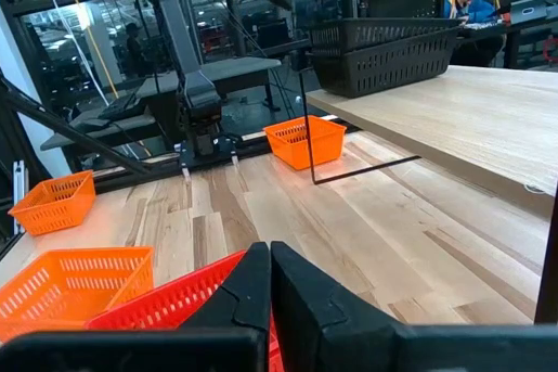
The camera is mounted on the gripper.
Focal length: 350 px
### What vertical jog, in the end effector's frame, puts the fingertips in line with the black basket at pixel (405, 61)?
up 2.4 inches

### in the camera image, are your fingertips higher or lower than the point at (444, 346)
higher

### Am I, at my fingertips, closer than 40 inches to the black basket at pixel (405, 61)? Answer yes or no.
yes

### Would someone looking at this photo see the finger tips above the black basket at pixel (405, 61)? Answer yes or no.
no

